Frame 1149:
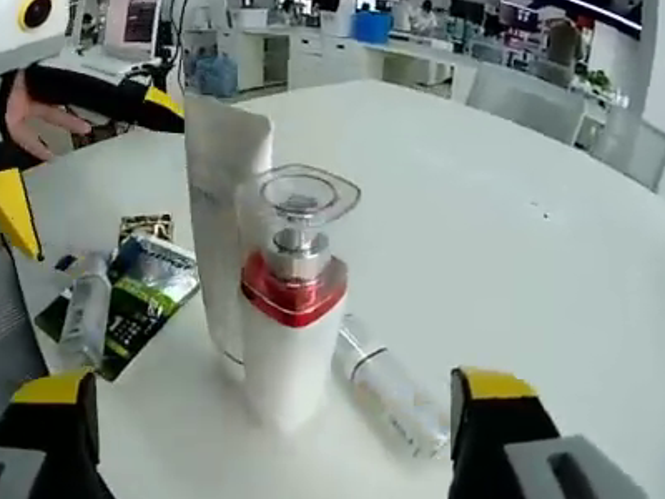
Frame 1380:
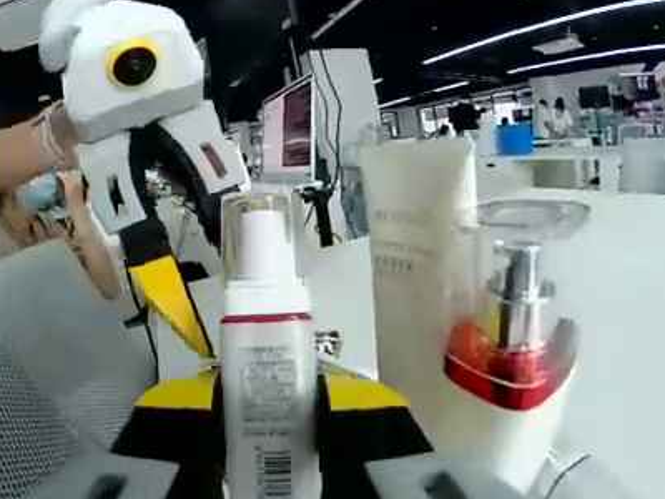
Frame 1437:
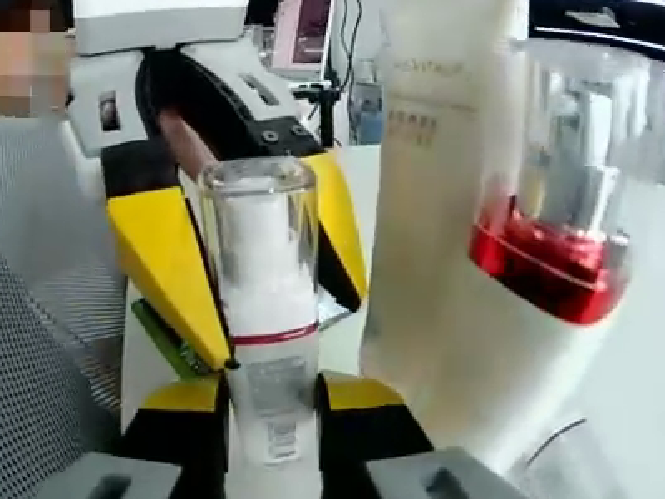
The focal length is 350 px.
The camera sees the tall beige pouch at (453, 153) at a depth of 9 cm.
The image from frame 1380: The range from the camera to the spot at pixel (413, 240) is 12 cm.
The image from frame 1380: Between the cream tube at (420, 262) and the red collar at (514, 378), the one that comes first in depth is the red collar.
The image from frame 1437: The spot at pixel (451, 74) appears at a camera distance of 8 cm.
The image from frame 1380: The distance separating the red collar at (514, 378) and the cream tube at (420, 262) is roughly 5 cm.
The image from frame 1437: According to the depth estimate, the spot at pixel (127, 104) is 10 cm from the camera.
